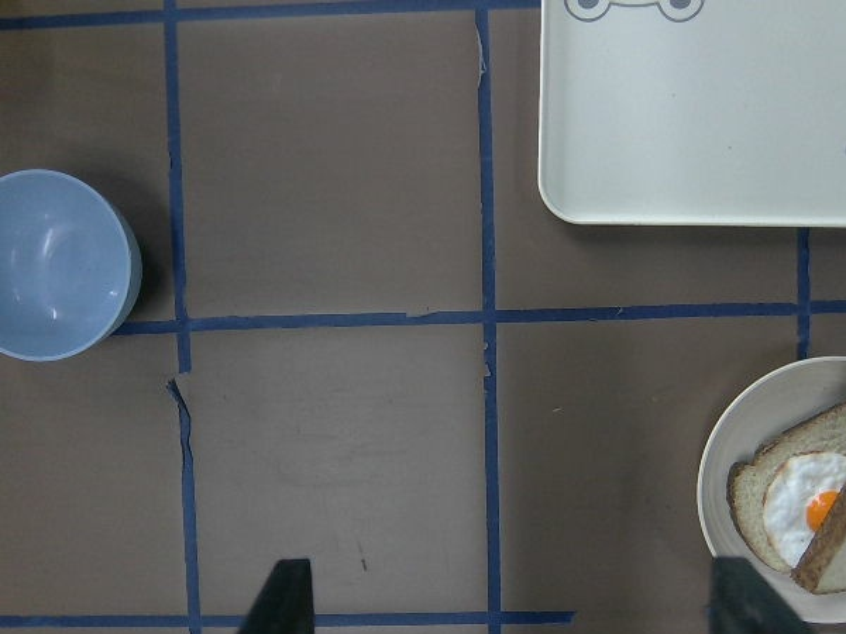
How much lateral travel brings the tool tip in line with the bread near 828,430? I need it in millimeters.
265 millimeters right.
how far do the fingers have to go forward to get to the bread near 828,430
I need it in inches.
12.6 inches.
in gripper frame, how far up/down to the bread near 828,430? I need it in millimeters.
44 millimeters down.
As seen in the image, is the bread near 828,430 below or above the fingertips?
Above.
